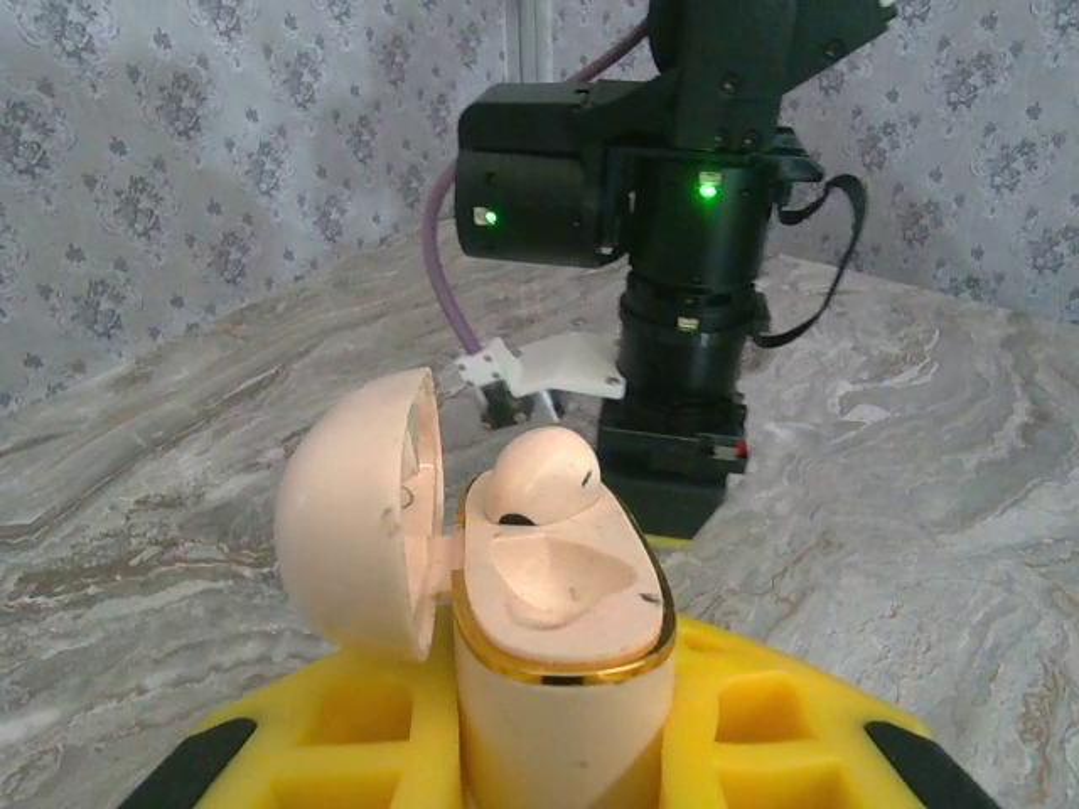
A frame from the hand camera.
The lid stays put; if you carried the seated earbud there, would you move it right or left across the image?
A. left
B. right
A

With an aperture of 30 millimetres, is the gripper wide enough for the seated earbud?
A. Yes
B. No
A

